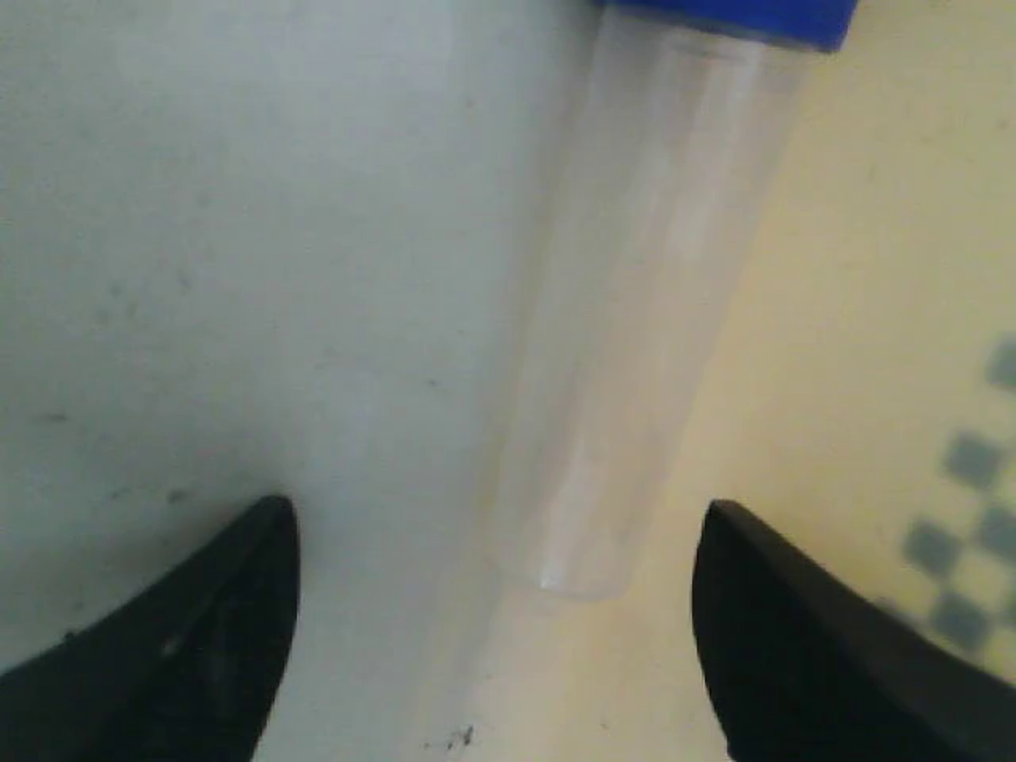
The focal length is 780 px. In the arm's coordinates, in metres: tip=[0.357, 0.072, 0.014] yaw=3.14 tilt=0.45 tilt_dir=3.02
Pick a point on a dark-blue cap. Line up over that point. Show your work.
Dark-blue cap: at (778, 24)
Going straight down, the gripper lands at: (472, 516)
Offset right in the image ≈ 0.025 m
Offset up in the image ≈ 0.076 m
Image right, in the arm's axes = (cos(yaw), sin(yaw)) = (cos(3.14), sin(3.14)) = (-1.000, 0.002)
Image up, in the arm's axes = (-sin(yaw), cos(yaw)) = (-0.002, -1.000)
Move = offset right · image right + offset up · image up = 0.025 · (-1.000, 0.002) + 0.076 · (-0.002, -1.000) = (-0.025, -0.076) m
New position = tip + move = (0.357, 0.072) + (-0.025, -0.076) = (0.332, -0.004) m
Distance to move = √((-0.025)² + (-0.076)²) = 0.080 m
Lined up already (within 0.02 m)? 0.080 ≥ 0.02, so no
